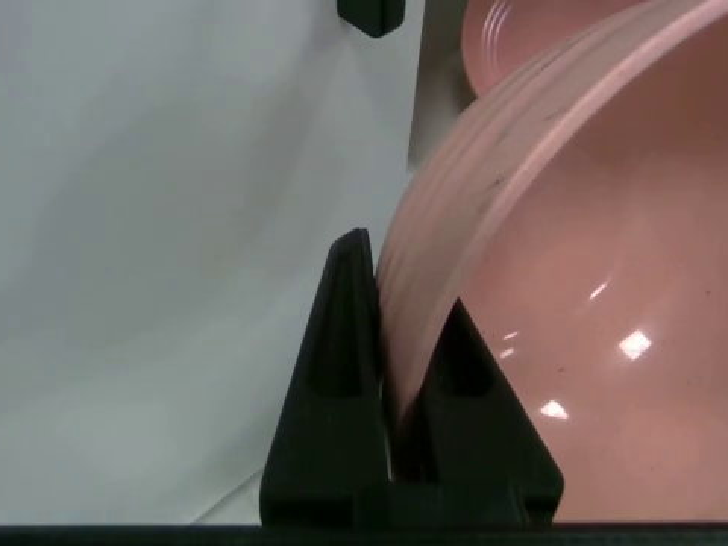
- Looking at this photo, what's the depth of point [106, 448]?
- 10.5 in
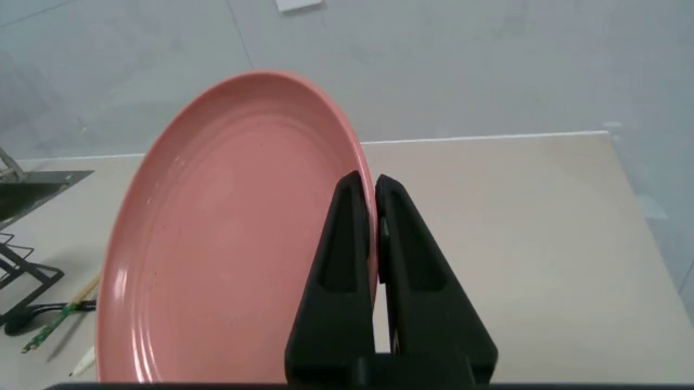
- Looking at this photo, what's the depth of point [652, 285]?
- 13.2 in
